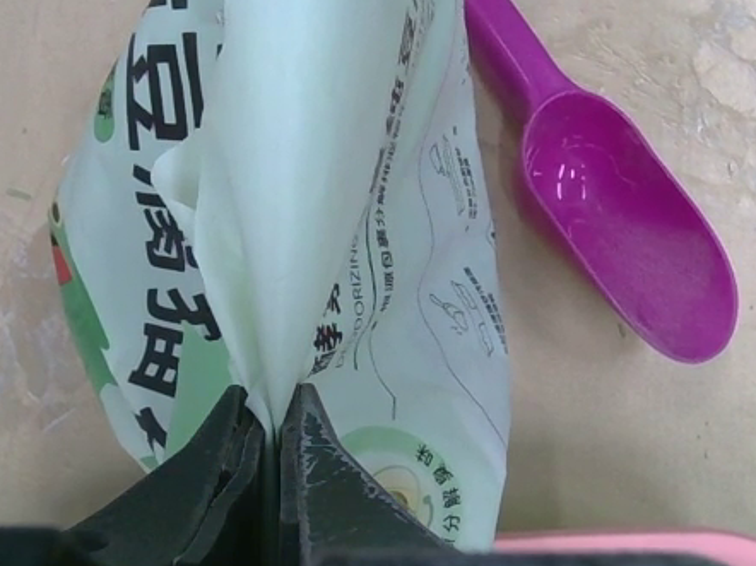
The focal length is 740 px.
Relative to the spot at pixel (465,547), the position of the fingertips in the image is higher.
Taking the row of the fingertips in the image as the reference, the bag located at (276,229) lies above it.
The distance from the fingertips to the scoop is 231 mm.
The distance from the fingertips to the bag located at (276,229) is 44 mm.
